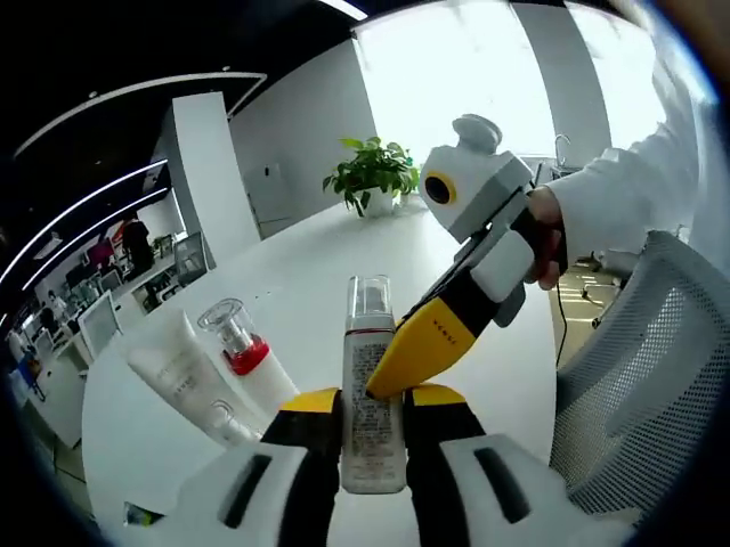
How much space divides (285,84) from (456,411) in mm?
3523

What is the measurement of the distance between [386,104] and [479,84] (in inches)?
38.84

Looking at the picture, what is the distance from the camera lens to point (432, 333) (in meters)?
0.09

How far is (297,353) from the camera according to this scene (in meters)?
0.34

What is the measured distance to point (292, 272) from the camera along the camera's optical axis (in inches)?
25.32

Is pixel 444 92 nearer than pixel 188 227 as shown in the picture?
Yes

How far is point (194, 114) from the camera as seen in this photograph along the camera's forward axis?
1.78 meters

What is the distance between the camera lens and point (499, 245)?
0.323ft

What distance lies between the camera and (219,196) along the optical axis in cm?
231.4

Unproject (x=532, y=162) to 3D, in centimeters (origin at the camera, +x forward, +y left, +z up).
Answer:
(163.5, -147.2, 100.7)

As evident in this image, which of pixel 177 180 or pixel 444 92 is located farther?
pixel 177 180

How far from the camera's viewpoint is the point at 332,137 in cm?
240.8

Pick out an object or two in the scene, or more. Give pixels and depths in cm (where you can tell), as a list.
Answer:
- potted plant (372, 171): 87.8 cm
- red band (249, 356)
- slim bottle (372, 447): 8.0 cm
- mesh chair (650, 376)
- round white table (308, 268): 64.8 cm
- white tube (177, 370): 11.5 cm

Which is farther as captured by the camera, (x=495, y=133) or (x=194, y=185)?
(x=194, y=185)

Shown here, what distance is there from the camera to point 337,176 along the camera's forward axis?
939mm

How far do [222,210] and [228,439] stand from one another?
9.542 ft

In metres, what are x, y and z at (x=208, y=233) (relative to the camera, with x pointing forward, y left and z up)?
(2.252, 1.814, 0.460)

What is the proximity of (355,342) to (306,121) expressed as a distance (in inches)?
121.29
